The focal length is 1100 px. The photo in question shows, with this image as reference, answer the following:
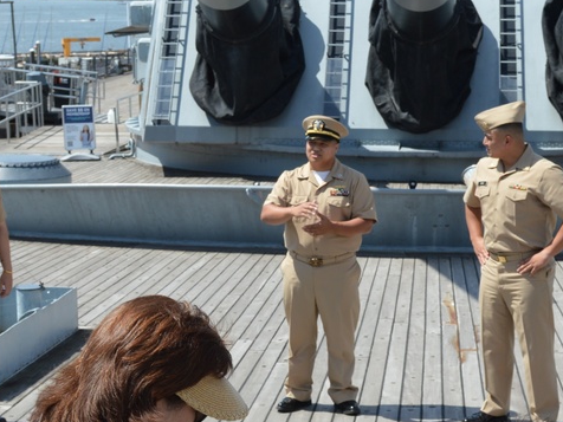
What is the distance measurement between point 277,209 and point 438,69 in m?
4.33

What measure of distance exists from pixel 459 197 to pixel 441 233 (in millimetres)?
365

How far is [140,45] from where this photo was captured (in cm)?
1168

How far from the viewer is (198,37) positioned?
9224 millimetres

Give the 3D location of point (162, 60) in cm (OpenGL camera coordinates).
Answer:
(-104, 132, -997)

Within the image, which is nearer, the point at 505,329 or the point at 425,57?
the point at 505,329

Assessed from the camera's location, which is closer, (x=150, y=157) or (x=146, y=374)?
(x=146, y=374)

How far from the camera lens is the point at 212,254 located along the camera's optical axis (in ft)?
26.7

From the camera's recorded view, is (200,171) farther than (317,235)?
Yes

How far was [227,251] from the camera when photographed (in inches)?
324

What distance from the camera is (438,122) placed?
8929 millimetres

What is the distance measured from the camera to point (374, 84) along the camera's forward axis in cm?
922

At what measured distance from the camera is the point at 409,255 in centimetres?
795

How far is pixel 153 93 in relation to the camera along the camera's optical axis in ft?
32.3

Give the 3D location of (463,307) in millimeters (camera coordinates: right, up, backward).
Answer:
(1094, -584, -6568)

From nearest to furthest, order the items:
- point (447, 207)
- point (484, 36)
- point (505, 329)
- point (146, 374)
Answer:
point (146, 374) < point (505, 329) < point (447, 207) < point (484, 36)

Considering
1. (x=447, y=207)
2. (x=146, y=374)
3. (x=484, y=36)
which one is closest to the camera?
(x=146, y=374)

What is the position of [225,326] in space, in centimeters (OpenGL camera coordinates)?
(-32, -66, -632)

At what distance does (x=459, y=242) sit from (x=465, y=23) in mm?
1984

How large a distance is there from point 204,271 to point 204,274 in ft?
0.36

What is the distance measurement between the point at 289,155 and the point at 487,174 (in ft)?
16.1

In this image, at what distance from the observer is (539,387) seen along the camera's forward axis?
444cm

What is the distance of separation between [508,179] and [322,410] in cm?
134
